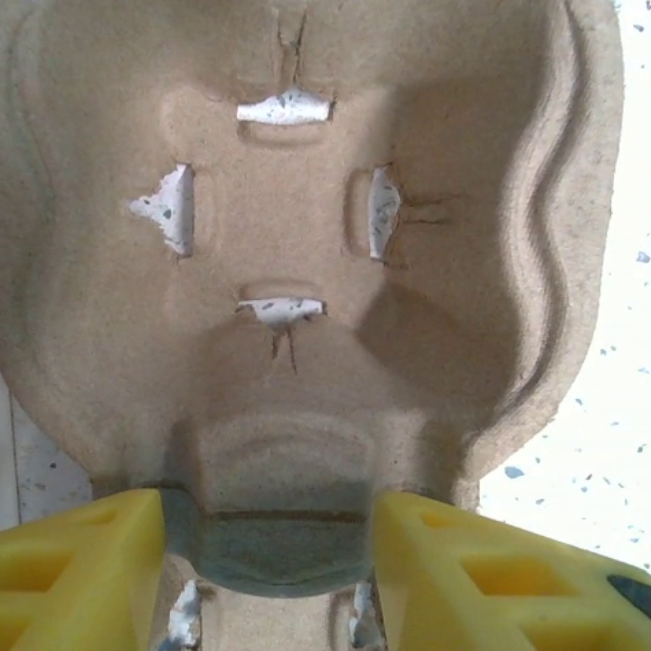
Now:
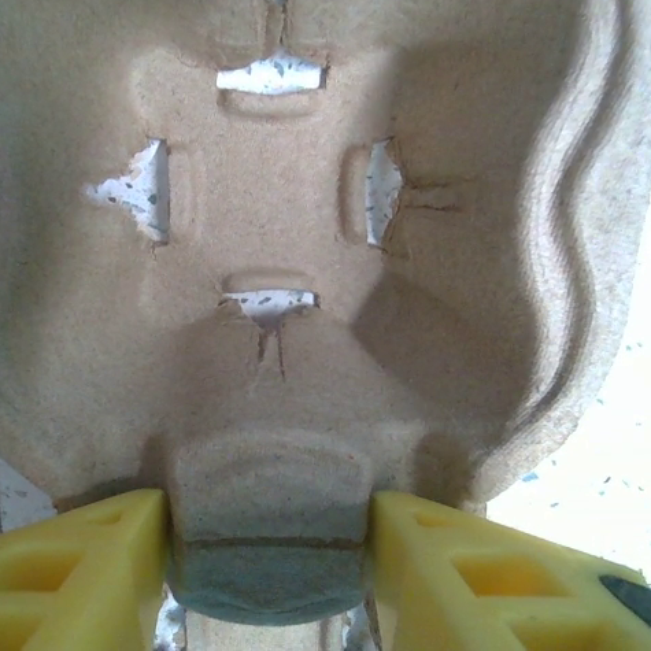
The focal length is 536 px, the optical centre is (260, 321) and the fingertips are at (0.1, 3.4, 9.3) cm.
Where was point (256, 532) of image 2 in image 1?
[271, 505]
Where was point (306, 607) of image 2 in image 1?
[316, 579]
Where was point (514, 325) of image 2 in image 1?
[499, 321]
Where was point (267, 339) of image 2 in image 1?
[280, 339]
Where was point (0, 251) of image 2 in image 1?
[54, 251]
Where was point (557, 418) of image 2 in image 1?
[538, 401]
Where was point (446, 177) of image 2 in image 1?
[438, 194]
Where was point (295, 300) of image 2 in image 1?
[305, 309]
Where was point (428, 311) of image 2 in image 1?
[425, 316]
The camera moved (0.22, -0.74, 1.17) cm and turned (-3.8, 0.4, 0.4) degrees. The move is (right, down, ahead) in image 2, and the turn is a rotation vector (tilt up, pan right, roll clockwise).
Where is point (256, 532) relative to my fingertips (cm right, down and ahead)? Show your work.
Same point in image 1: (271, 505)
Lens distortion: small
With the camera's turn undone = (271, 505) rotated by (3.8, -0.4, -0.4) degrees = (268, 466)
Parallax in y = 466 − 532 = -66 px
Pixels from centre = 466 − 321 = 145 px
Depth = (focal length × move down − pixels from centre × move ahead) / parallax = (536 × (-0.74) − 145 × 1.17) / (-66) = (-396.64 − 169.65) / (-66) = -566.29 / (-66) = 8.6 cm
Right of the camera = (x − centre x) × depth / focal length = (256 − 260) × 8.6 / 536 = -0.1 cm
Down from the camera = (y − centre y) × depth / focal length = (532 − 321) × 8.6 / 536 = 3.4 cm
From the fingertips = (right, down, depth) − fingertips = (-0.1, 3.4, 8.6) − (0.1, 3.4, 9.3) = (-0.2, 0.0, -0.7) cm
If I closed now, would that point be between the fingertips? yes
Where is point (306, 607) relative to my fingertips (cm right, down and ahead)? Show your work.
Same point in image 1: (316, 579)
Lens distortion: small
With the camera's turn undone = (316, 579) rotated by (3.8, -0.4, -0.4) degrees = (312, 536)
Parallax in y = 536 − 607 = -71 px
Pixels from centre = 536 − 321 = 215 px
Depth = (focal length × move down − pixels from centre × move ahead) / parallax = (536 × (-0.74) − 215 × 1.17) / (-71) = (-396.64 − 251.55) / (-71) = -648.19 / (-71) = 9.1 cm
Right of the camera = (x − centre x) × depth / focal length = (306 − 260) × 9.1 / 536 = 0.8 cm
Down from the camera = (y − centre y) × depth / focal length = (607 − 321) × 9.1 / 536 = 4.9 cm
From the fingertips = (right, down, depth) − fingertips = (0.8, 4.9, 9.1) − (0.1, 3.4, 9.3) = (0.7, 1.5, -0.2) cm
If I closed now, would that point be between the fingertips? maybe
